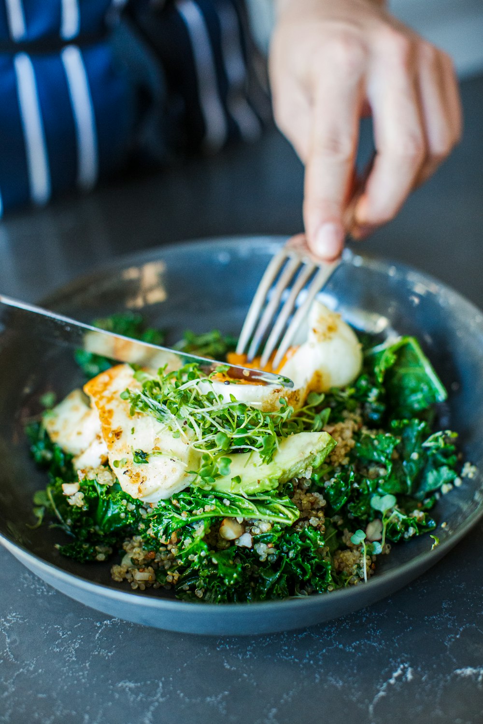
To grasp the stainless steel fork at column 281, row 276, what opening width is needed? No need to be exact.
1 inch
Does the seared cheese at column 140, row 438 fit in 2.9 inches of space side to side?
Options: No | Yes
Yes
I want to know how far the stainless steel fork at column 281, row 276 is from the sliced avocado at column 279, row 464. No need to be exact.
5 inches
